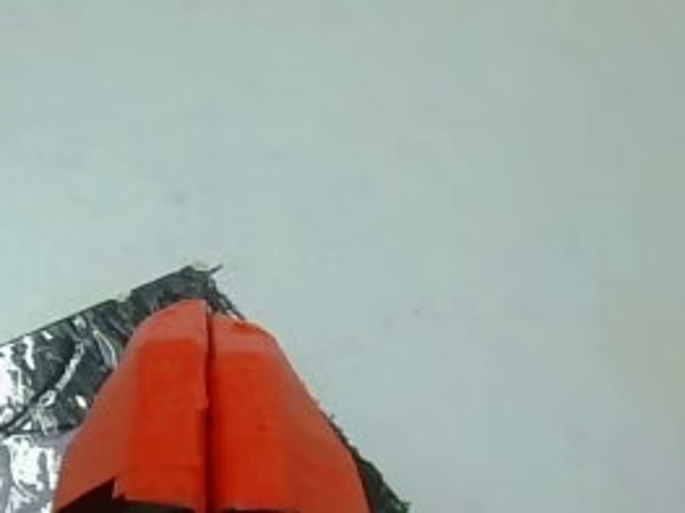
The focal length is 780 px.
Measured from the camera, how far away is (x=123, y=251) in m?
0.160

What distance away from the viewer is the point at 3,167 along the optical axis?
0.159 metres

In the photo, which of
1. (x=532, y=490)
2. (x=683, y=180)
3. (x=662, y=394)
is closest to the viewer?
(x=532, y=490)

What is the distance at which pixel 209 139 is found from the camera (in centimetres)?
19.6

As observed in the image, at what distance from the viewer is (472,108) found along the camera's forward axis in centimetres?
26.5

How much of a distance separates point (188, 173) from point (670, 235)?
6.46 inches

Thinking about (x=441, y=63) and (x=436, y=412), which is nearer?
(x=436, y=412)

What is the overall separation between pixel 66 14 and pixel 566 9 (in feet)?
0.721

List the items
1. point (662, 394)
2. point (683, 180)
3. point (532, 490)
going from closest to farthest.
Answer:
point (532, 490) → point (662, 394) → point (683, 180)

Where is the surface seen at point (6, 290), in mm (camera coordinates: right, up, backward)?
(-62, -5, -139)

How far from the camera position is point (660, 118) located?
1.072 ft

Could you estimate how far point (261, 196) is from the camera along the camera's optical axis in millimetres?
191

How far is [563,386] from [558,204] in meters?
0.072

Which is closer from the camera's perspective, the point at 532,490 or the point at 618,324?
the point at 532,490

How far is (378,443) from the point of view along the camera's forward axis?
0.517ft

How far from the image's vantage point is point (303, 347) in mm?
165

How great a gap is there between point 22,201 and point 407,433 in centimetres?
9.2

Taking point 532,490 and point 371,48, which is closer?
point 532,490

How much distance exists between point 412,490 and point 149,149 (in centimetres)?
9.7

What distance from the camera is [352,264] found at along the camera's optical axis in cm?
19.1

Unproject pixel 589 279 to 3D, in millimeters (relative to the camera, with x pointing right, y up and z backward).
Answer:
(68, -8, -235)

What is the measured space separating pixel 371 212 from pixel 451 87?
0.078 metres

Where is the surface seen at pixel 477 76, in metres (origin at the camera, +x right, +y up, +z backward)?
(0.042, 0.056, -0.281)
